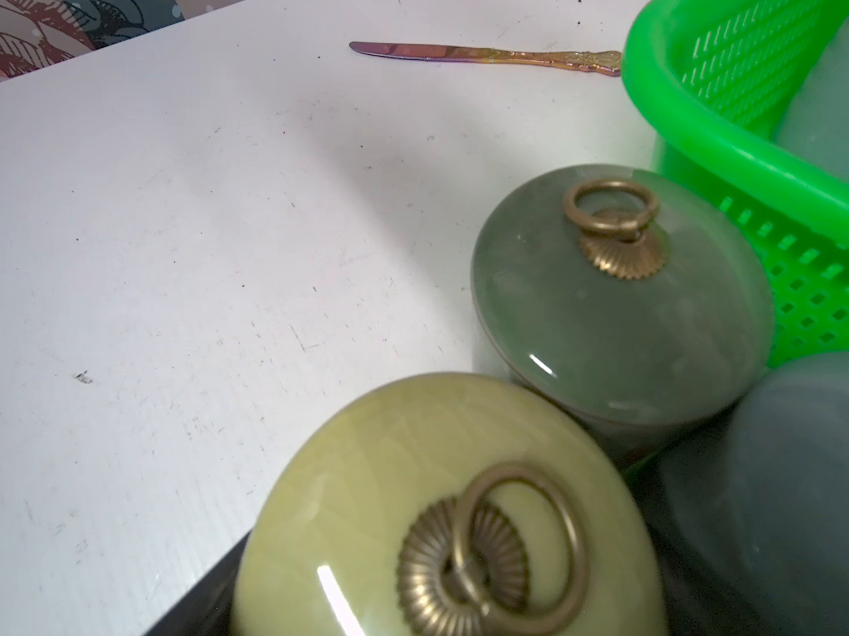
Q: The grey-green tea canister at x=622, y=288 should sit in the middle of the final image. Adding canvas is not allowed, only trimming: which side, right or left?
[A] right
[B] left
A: B
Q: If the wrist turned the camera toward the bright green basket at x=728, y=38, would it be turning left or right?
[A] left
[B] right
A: B
